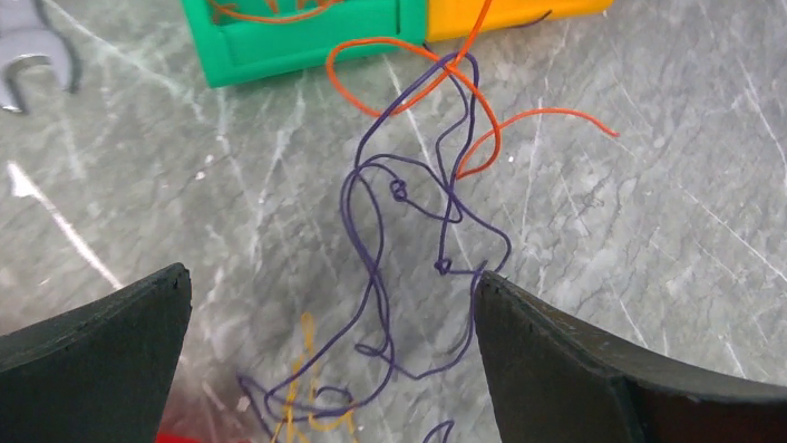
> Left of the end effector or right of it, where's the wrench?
left
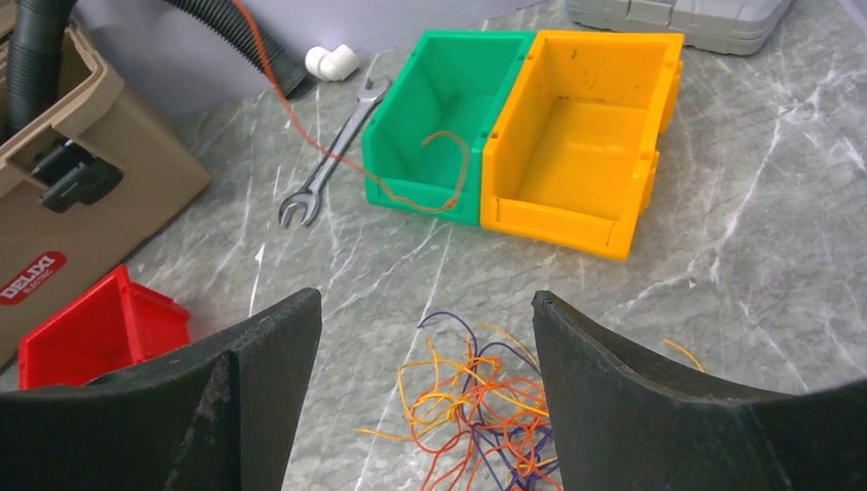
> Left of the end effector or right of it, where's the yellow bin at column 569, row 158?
right
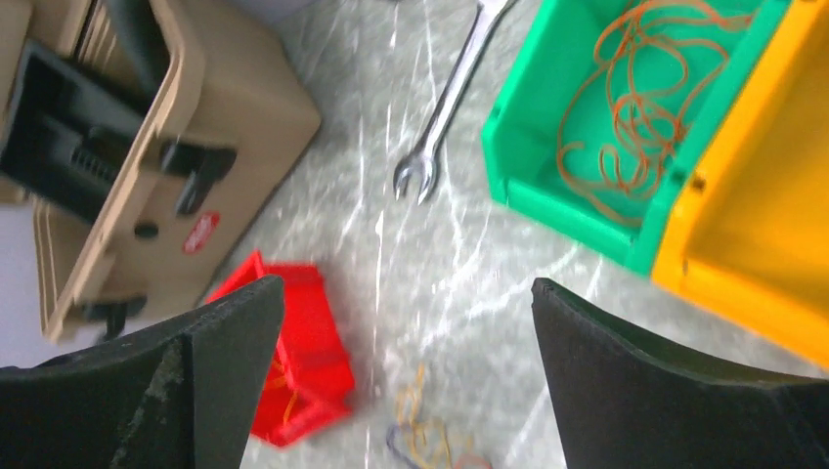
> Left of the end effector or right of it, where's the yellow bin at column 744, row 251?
right
